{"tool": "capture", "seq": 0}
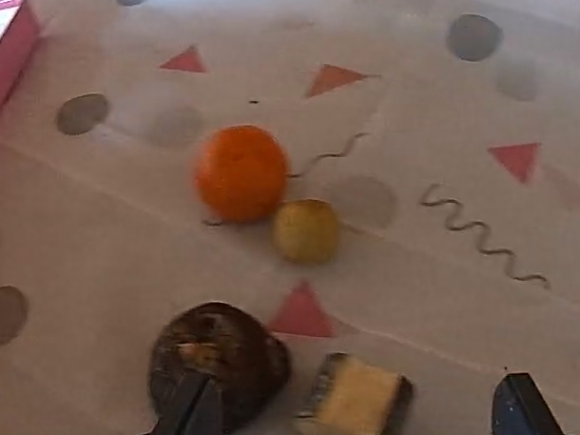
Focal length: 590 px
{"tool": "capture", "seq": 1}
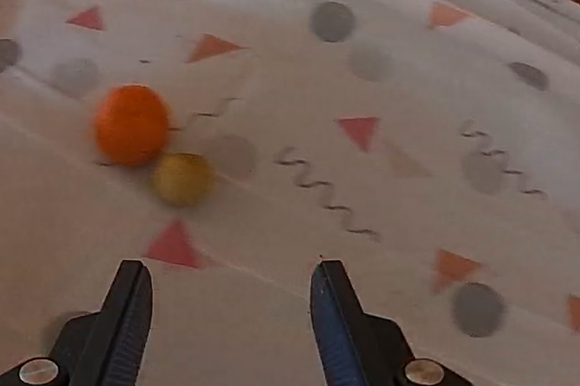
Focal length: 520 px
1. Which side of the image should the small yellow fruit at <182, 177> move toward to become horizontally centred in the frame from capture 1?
right
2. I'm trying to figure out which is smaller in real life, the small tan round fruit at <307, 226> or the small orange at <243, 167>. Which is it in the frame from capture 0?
small tan round fruit
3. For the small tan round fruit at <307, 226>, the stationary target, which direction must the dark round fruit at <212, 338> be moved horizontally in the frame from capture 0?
right
